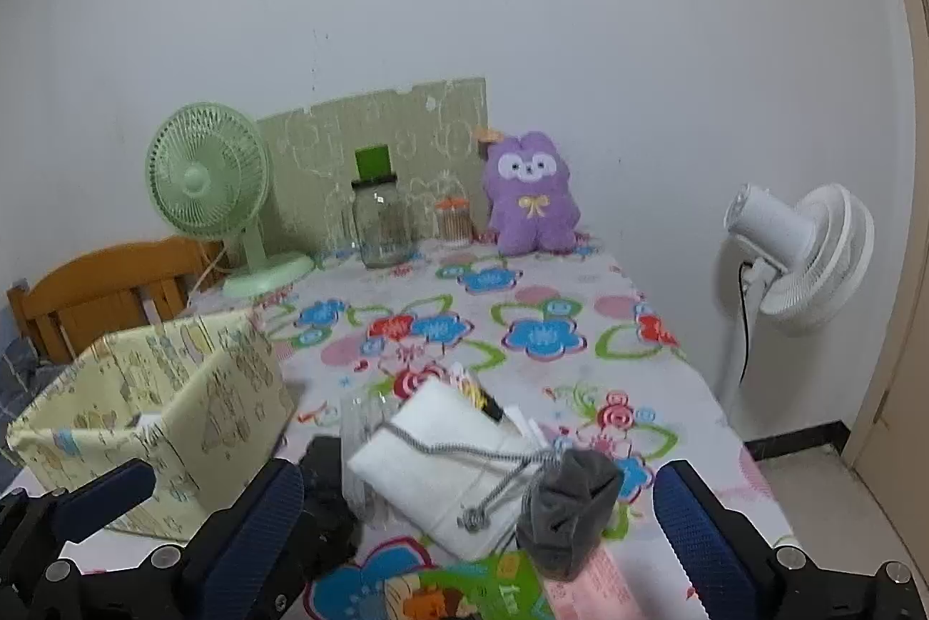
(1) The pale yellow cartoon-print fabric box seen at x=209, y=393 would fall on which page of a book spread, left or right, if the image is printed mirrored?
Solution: Right.
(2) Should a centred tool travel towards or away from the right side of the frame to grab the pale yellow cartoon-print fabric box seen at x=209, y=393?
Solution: Away from.
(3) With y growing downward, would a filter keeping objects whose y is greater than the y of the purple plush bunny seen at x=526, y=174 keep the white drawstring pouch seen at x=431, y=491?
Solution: Yes.
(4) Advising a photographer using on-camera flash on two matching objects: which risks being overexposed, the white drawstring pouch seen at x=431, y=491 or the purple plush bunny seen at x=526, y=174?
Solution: The white drawstring pouch.
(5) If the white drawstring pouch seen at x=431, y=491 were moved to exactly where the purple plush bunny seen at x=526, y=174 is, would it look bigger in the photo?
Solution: No.
